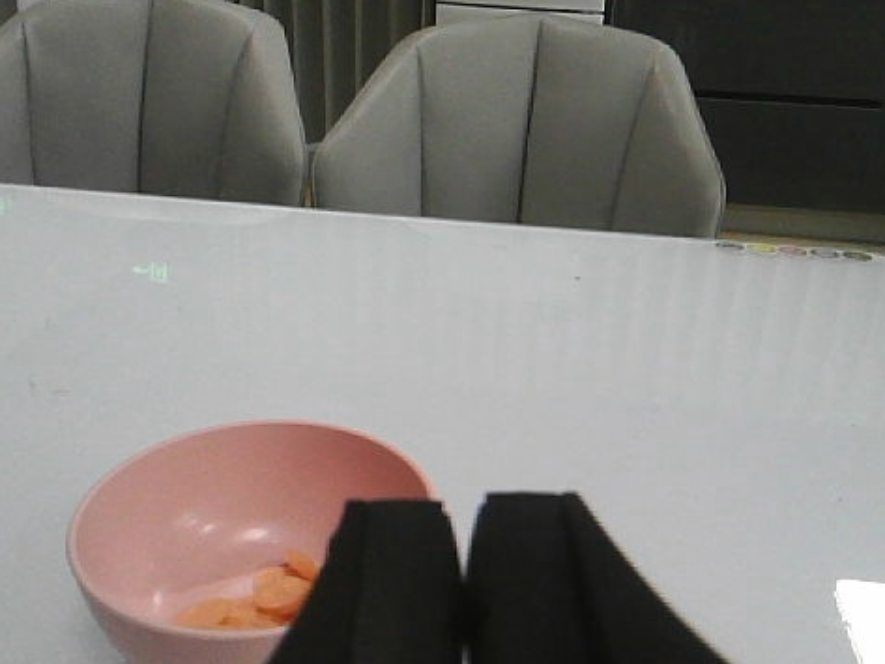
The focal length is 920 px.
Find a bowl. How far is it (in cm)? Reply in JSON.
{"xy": [174, 532], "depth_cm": 38.2}
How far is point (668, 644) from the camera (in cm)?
8.1
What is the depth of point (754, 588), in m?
0.411
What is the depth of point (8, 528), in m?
0.427
